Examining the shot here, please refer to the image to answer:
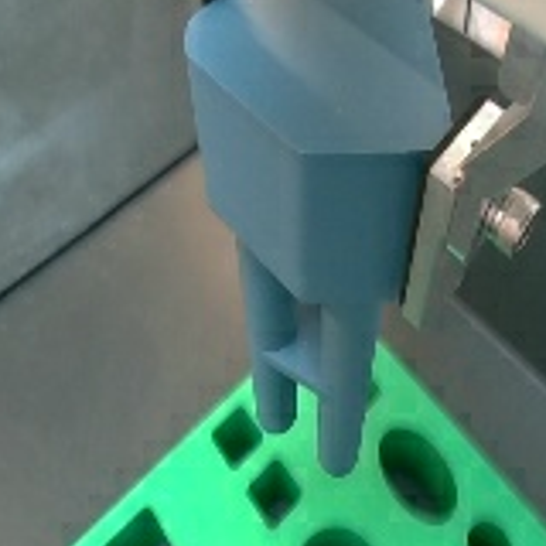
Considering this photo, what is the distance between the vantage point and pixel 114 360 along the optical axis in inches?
17.43

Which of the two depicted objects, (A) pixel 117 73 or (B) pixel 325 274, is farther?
(A) pixel 117 73

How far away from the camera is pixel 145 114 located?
0.535 m

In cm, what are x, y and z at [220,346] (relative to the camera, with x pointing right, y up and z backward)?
(-4.3, -4.6, -44.2)

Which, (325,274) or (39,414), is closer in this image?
(325,274)

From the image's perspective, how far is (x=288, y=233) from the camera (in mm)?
137

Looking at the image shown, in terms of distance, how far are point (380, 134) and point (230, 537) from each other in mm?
247

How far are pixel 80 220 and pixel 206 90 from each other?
1.340 ft

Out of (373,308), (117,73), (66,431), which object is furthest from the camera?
(117,73)

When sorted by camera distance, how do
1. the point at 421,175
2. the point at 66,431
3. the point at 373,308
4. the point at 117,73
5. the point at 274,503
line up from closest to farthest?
the point at 421,175 < the point at 373,308 < the point at 274,503 < the point at 66,431 < the point at 117,73

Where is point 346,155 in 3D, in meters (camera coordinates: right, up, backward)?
(0.016, 0.020, -0.119)

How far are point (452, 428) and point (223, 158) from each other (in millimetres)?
254

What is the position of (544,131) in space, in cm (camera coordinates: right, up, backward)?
(5.3, 2.1, -10.2)

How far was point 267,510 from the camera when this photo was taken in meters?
0.364

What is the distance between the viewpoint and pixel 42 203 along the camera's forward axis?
0.492 m

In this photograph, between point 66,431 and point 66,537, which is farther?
point 66,431

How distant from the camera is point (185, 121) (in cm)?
55.7

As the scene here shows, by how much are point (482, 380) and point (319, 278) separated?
31.3cm

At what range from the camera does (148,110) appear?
1.760ft

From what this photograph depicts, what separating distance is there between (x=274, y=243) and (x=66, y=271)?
396 millimetres

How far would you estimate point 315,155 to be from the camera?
12.0 cm

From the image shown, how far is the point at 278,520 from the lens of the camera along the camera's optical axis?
1.183ft

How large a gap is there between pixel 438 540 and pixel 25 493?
29.2cm
